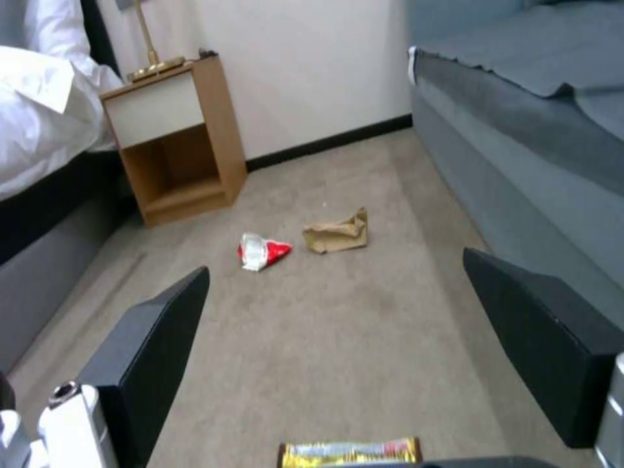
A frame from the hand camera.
The point at (362,185) closer than the point at (334,338)?
Options: Yes | No
Answer: No
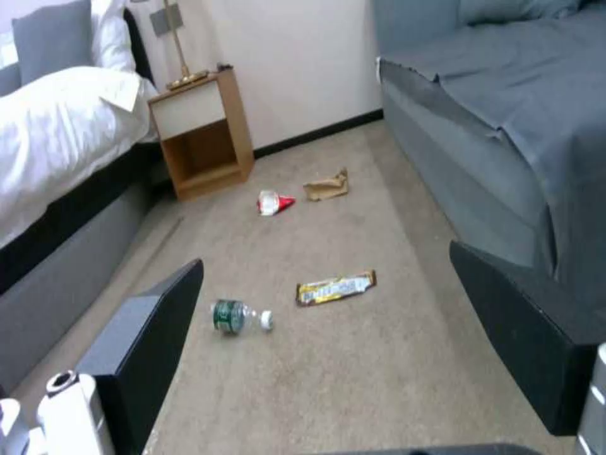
The point at (101,414) closer than the point at (192,359)?
Options: No | Yes
Answer: Yes
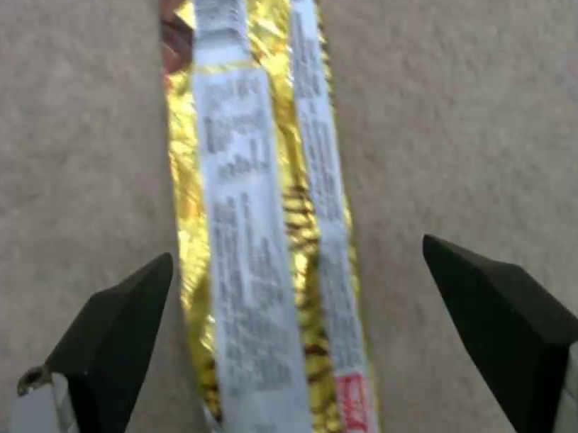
The point at (415,353) closer than the point at (79,423)?
Options: Yes | No
Answer: No
